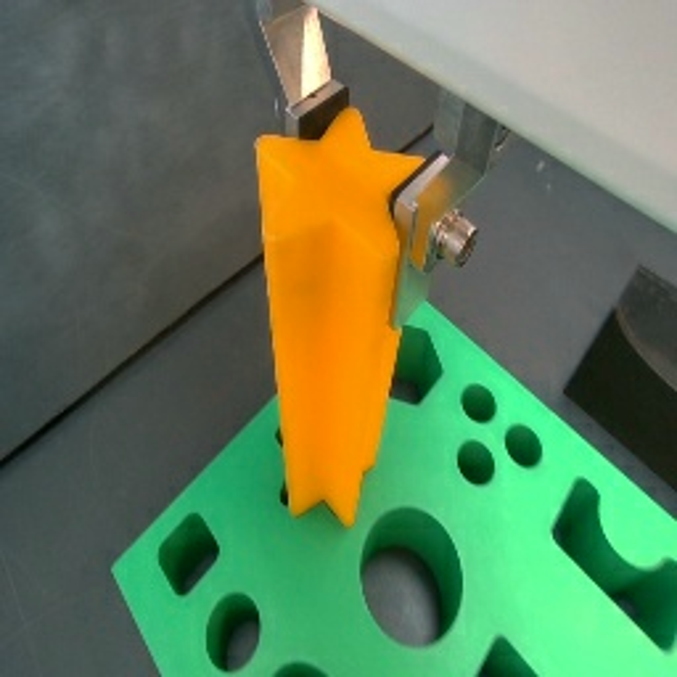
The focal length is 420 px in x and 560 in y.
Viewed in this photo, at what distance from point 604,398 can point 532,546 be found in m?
0.13

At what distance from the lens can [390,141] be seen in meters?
0.51

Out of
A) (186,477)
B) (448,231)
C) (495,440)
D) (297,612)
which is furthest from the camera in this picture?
(186,477)

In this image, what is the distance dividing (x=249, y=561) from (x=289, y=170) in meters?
0.16

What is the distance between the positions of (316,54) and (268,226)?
50 millimetres

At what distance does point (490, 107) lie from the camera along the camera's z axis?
7.4 centimetres

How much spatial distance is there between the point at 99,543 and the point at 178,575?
71 mm

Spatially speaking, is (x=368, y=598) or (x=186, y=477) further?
(x=186, y=477)

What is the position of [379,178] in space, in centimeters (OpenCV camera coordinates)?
(1.5, -3.7, 12.5)

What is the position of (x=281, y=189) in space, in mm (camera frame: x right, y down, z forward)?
(-14, -33, 121)

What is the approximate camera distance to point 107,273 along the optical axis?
1.088 ft

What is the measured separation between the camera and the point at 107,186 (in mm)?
327

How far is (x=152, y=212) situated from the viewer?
1.141ft

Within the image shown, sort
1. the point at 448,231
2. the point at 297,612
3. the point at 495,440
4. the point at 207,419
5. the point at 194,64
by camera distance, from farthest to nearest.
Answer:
1. the point at 194,64
2. the point at 207,419
3. the point at 495,440
4. the point at 297,612
5. the point at 448,231

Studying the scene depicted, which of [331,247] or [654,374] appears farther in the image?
[654,374]

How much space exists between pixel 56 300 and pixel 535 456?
0.35m

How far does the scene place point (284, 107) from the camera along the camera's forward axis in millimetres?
132

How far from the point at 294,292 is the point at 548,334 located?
30.1cm

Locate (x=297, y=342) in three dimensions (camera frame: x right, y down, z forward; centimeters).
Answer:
(-1.1, 0.0, 14.1)

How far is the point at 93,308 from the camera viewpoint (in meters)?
0.33

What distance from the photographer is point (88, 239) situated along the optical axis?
323 mm

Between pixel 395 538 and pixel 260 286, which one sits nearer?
pixel 395 538

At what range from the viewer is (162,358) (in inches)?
13.46
